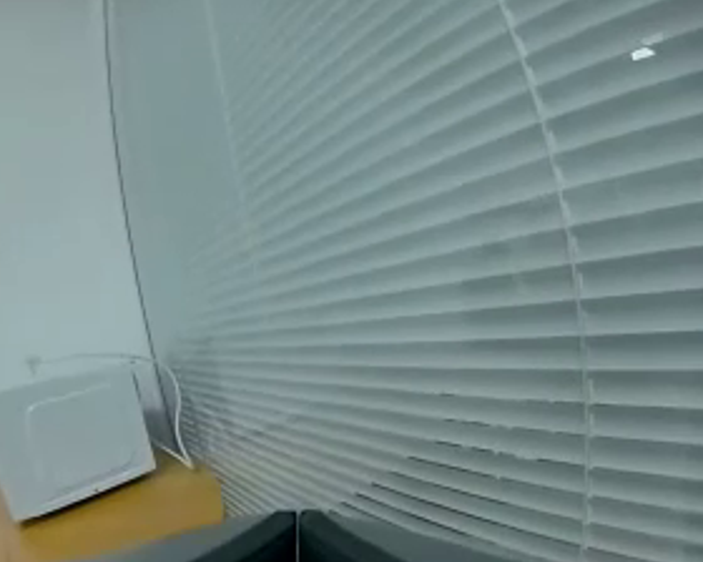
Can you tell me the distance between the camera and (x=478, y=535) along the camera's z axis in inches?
9.82

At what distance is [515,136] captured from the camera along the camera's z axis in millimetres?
218

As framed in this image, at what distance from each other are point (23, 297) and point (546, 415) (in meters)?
0.882

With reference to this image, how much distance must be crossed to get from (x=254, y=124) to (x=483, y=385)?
347mm

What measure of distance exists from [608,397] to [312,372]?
267 mm

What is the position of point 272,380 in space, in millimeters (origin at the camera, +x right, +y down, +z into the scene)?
(-94, 118, 433)

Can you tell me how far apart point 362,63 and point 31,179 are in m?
0.768

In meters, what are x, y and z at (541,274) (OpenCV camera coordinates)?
(0.111, -0.006, 0.216)

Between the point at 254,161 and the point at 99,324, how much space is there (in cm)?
55.5

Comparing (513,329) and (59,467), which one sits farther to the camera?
(59,467)

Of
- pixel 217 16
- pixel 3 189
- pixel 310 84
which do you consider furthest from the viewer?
pixel 3 189

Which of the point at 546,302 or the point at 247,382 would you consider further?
the point at 247,382

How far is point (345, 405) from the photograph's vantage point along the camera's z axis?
1.138 ft

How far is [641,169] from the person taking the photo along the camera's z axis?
0.173 meters

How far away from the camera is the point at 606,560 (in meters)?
0.181

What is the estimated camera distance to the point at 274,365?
1.403 ft

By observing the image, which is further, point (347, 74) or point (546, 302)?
point (347, 74)

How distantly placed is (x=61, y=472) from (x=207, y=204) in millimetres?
479

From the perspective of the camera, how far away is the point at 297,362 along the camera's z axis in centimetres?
39.3

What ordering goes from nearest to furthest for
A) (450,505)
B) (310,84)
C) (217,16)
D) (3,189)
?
(450,505) < (310,84) < (217,16) < (3,189)

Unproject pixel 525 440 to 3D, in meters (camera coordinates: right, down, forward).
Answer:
(0.116, 0.101, 0.225)

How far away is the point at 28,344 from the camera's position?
603 mm

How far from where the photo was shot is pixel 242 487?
538 millimetres
